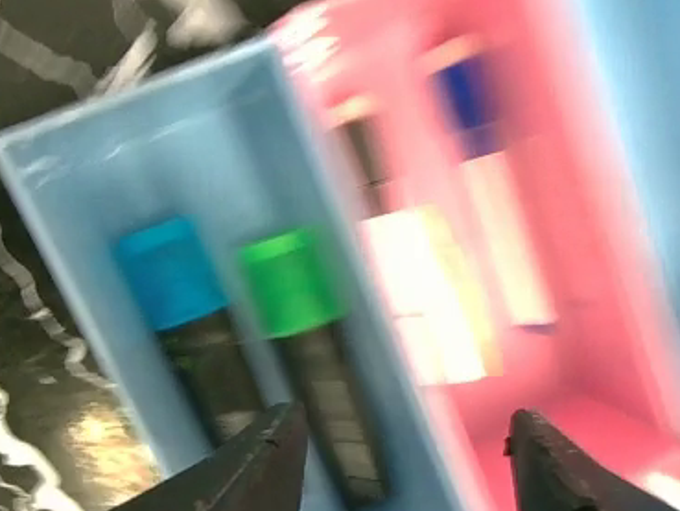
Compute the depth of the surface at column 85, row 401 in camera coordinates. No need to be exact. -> 25 cm
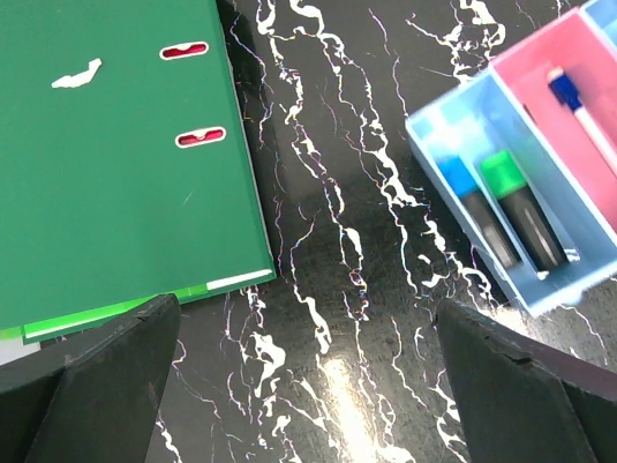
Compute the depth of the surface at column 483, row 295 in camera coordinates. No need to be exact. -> 38 cm
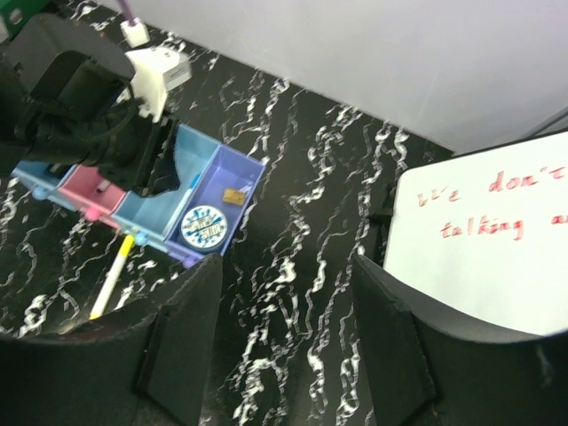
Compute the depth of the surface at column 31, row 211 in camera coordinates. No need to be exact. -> 50 cm
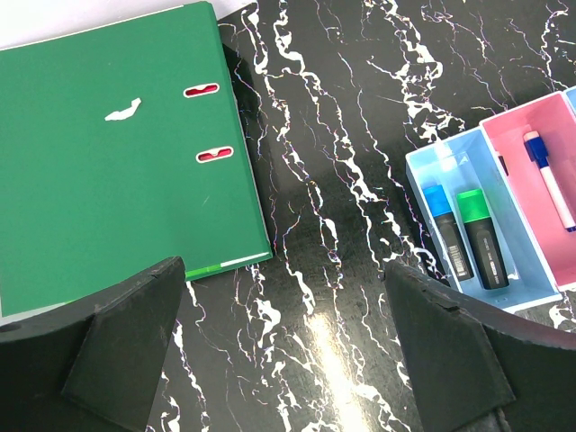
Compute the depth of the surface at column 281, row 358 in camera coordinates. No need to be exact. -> 42 cm
